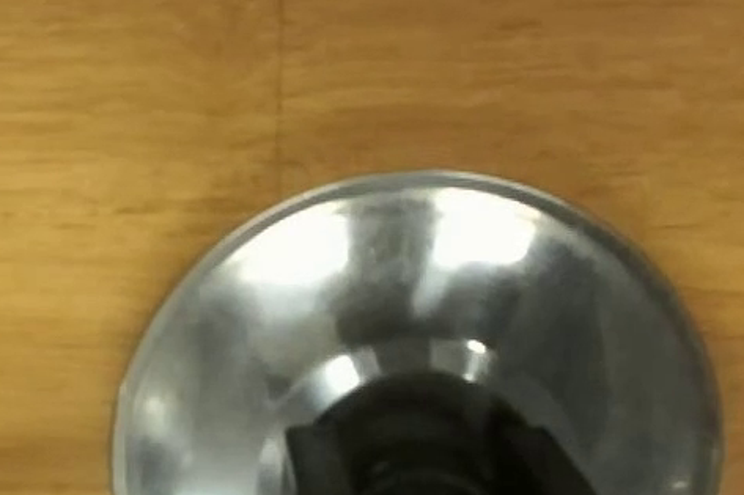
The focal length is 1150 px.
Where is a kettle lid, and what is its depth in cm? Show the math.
Pixel: (209, 390)
Opposite edges: (125, 376), (701, 343)
Apparent size = √((701 - 125)² + (376 - 343)²) = 577 px
Physical size ≈ 9.0 cm
Depth = focal length × physical size / apparent size = 1150 × 9.0 / 577 = 17.9 cm
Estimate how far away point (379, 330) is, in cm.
17.7
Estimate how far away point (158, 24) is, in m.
0.173
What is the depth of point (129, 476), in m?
0.189
